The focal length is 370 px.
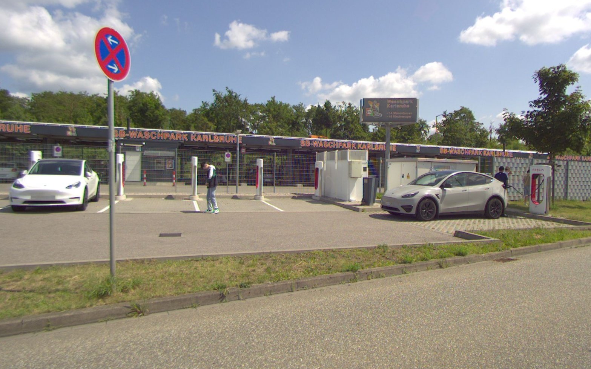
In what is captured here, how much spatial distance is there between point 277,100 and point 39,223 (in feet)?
239

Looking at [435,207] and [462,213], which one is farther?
[462,213]

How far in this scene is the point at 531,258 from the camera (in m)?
6.90

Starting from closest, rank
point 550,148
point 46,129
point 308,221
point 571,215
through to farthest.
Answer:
point 308,221 → point 571,215 → point 550,148 → point 46,129

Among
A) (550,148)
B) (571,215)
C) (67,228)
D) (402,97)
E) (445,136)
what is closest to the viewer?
(67,228)

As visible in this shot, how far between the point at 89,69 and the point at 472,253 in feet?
22.0

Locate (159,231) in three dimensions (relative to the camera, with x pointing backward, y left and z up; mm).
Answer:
(-9174, 3278, -1096)

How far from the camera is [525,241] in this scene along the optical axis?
798cm

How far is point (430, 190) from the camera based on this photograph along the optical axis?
11.8 metres

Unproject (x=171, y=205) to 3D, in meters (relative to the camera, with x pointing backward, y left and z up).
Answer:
(-13.56, 4.45, -0.72)

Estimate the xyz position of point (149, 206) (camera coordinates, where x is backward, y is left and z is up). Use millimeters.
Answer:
(-13159, 5074, -739)

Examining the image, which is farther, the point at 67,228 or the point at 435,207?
the point at 435,207

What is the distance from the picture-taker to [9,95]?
79891 mm

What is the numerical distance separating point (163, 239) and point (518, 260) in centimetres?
700

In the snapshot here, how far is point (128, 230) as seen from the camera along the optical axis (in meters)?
9.06

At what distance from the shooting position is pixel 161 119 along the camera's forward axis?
229 ft

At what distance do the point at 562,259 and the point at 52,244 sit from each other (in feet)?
31.3

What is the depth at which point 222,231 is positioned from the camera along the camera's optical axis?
9191mm

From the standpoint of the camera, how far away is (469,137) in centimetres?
6712

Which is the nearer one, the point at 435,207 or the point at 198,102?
the point at 435,207

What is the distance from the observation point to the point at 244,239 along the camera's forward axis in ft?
26.1

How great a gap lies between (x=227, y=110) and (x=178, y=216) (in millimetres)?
54909

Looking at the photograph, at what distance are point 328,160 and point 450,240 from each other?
1131 centimetres
